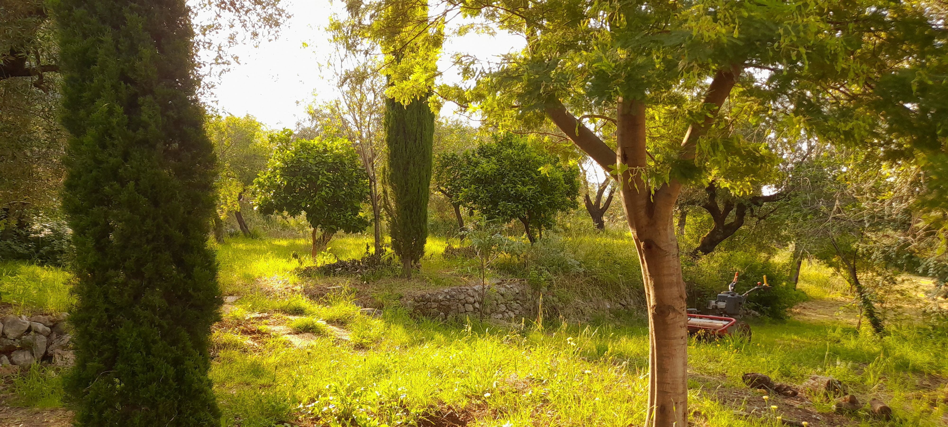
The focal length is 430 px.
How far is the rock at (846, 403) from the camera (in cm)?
467.6
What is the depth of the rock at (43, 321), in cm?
492.6
